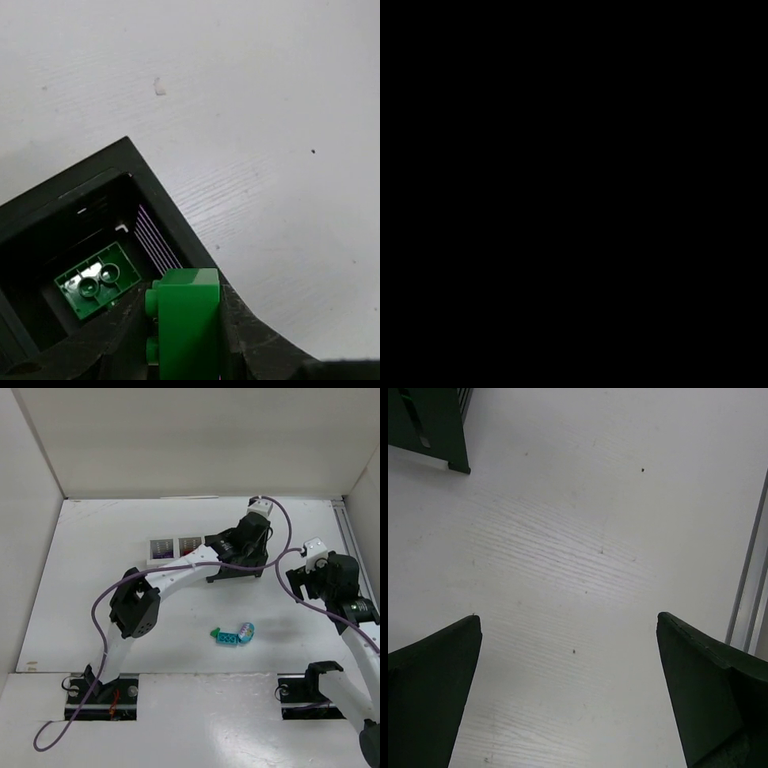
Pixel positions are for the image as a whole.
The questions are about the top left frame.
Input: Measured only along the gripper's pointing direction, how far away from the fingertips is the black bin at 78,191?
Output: Approx. 2.1 inches.
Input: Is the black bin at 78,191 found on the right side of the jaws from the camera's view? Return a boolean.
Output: false
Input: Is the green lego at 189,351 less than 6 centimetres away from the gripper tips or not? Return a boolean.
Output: true
